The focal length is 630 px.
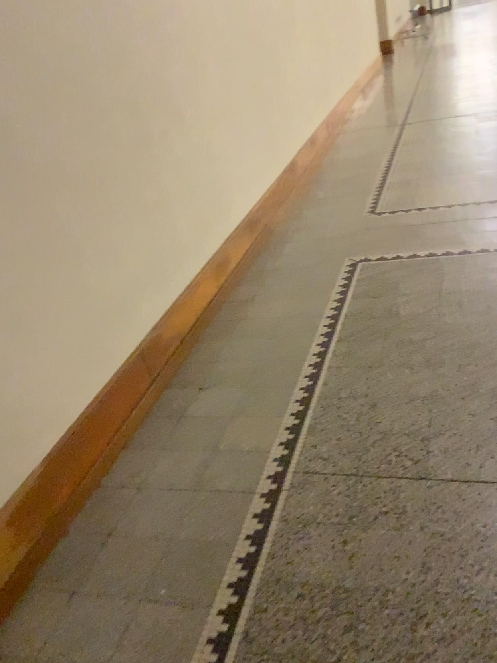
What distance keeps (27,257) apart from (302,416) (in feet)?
3.45

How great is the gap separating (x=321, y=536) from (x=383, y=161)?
12.1 feet

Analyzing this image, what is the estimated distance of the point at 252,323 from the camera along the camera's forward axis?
9.61 feet

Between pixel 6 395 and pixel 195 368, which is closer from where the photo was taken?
pixel 6 395

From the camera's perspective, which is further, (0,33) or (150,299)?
(150,299)

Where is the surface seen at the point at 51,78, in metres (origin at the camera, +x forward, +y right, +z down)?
(2.02, -0.63, -0.81)

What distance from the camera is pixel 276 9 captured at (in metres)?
4.44

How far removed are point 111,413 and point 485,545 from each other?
1.30m

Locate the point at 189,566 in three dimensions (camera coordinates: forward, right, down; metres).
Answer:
(1.73, -0.16, 0.64)

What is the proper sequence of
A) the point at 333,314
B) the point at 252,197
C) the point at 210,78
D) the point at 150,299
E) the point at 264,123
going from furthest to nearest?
1. the point at 264,123
2. the point at 252,197
3. the point at 210,78
4. the point at 333,314
5. the point at 150,299

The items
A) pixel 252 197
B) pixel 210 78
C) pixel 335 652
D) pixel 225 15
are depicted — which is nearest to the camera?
pixel 335 652

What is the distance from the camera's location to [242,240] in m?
3.64

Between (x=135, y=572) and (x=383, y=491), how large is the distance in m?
0.73

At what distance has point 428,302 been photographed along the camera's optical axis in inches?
110

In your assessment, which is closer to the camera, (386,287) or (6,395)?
(6,395)

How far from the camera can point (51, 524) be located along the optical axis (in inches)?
75.1

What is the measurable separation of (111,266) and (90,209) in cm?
23

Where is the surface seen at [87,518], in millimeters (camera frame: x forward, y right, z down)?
(1977, -499, 579)

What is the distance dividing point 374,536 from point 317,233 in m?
2.40

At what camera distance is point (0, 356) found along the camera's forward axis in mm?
1775

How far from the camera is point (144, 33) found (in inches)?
102

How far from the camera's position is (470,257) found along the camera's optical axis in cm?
312

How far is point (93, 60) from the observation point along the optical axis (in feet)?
7.35
